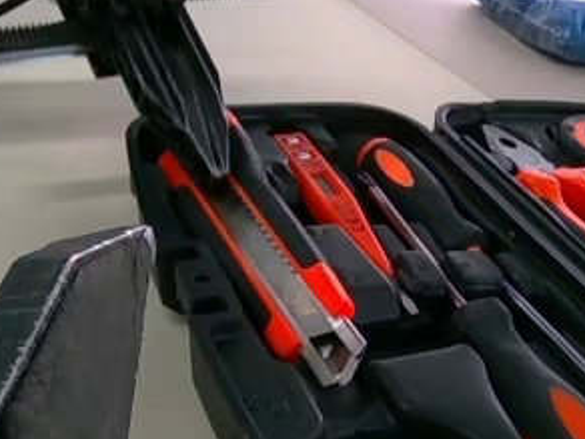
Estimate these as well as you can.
Q: How far away from the viewer does the black-orange utility knife at (263, 267) sit? If it isn't there, say "not visible".
A: 25.4 cm.
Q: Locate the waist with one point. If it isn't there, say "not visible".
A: not visible
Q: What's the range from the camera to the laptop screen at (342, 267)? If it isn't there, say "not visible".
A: not visible
